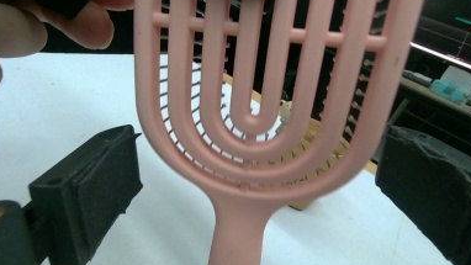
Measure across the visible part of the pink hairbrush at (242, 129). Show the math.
Real size ≈ 7.0 cm
Endpoints: (143, 129), (382, 129)
Size in the image = 382 − 143 = 239 px
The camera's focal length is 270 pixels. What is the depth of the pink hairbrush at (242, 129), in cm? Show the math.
Depth = focal length × real size / size in the image = 270 × 7.0 / 239 = 7.9 cm
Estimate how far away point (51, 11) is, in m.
0.110
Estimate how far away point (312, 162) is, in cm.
7.9
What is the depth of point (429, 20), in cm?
129.3
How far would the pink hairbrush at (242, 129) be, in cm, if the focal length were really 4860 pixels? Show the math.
Depth = focal length × real size / size in the image = 4860 × 7.0 / 239 = 142.3 cm
